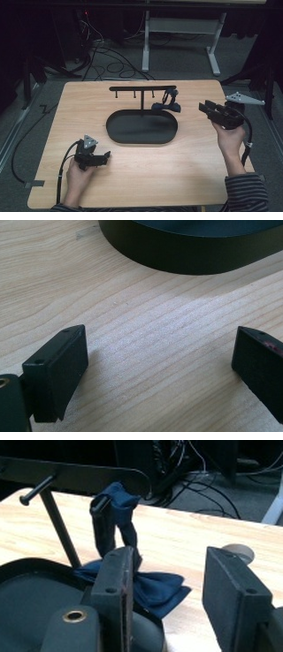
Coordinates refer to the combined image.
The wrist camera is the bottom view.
Query: what is distance of the point at [223, 493] to the camera
Give it in centimeters. Just the number.
Result: 176
Query: How far off is the pegged rack at [45, 473] from whoever took this picture? Give it in centimeters. Just the number.
Result: 26
Query: depth of the point at [191, 554]
Give it in centimeters. Just the number.
Result: 42
Query: Of the point at [190, 623] and the point at [80, 476], which is a longer way from the camera?
Result: point at [190, 623]
Query: How far is the point at [23, 488] from where the picture was taken? Give it in centimeters. Just the number.
Result: 140
